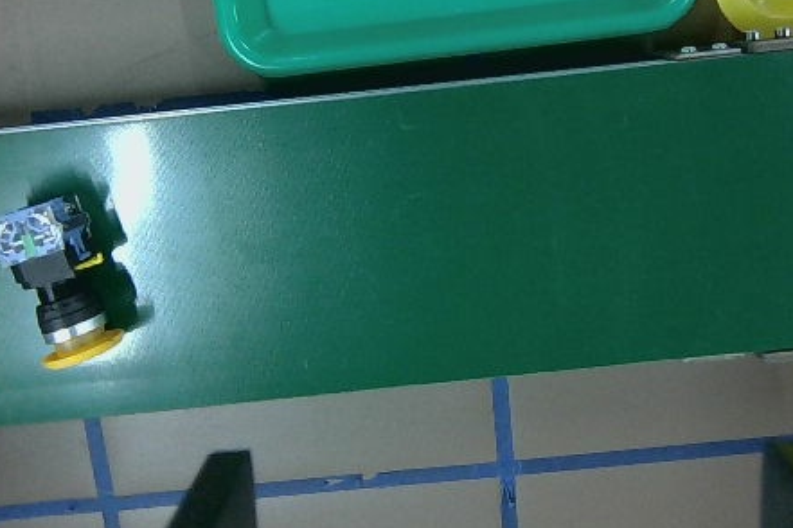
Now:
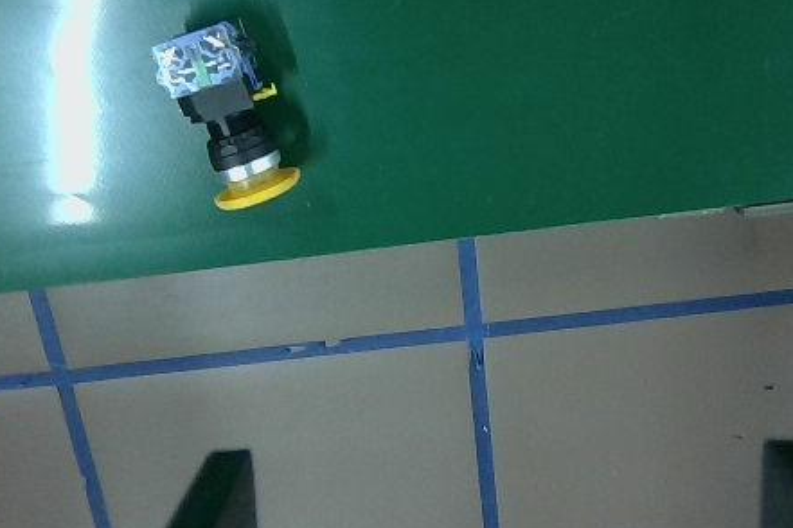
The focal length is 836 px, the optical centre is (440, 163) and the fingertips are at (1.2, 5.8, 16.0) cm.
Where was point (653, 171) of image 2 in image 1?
[673, 319]
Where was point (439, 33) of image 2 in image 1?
[466, 190]
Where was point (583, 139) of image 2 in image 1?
[605, 288]
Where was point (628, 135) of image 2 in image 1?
[647, 285]
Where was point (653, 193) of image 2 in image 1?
[667, 339]
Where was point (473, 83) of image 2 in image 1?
[499, 236]
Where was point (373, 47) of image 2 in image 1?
[403, 202]
